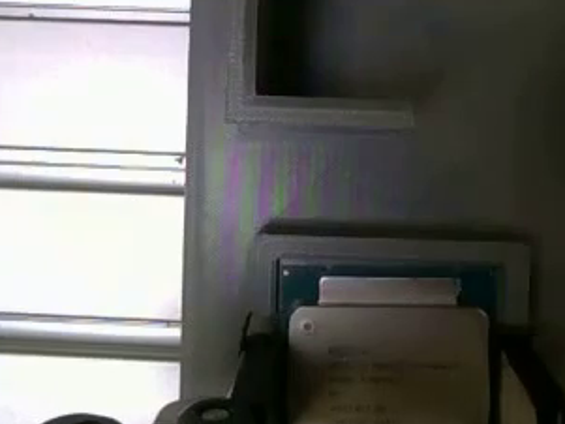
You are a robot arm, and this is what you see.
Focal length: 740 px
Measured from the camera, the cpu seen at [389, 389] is 15.9 centimetres away.
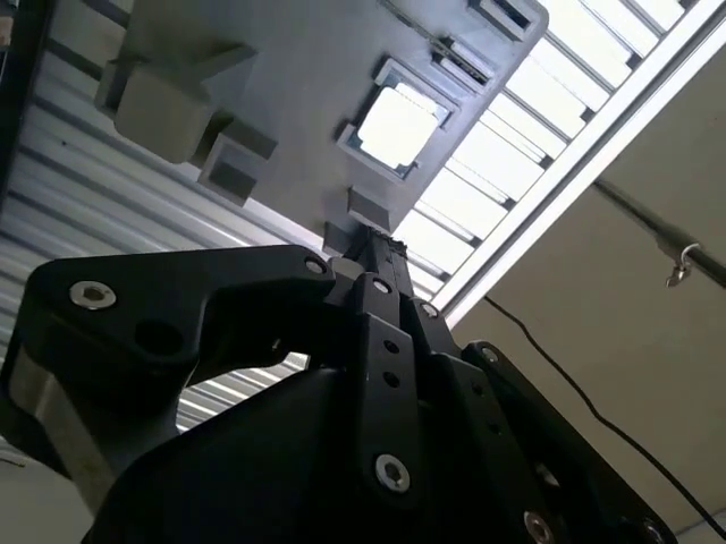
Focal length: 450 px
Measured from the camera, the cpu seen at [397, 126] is 29.0 centimetres away.
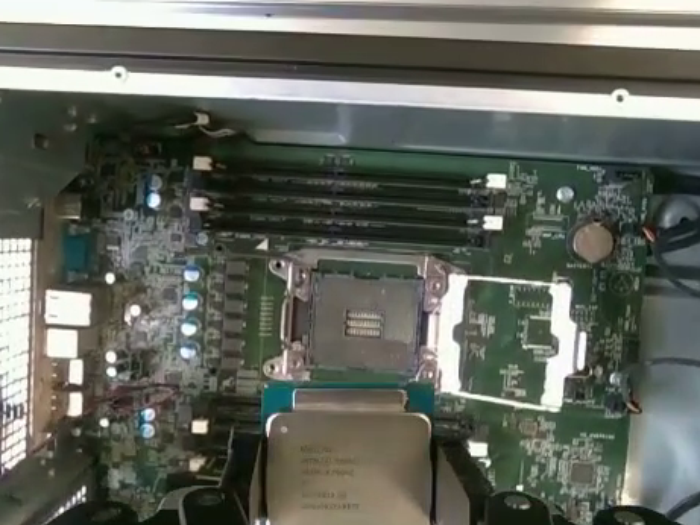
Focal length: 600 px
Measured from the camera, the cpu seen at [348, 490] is 15.5 centimetres away.
